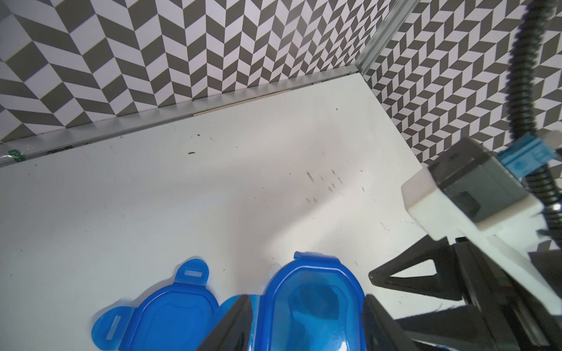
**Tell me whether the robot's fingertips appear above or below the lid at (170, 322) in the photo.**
above

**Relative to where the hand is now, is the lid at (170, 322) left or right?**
left

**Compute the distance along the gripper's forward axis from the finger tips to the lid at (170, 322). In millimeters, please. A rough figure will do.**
63 mm

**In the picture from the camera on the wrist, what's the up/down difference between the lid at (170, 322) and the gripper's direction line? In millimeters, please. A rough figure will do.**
down by 124 mm

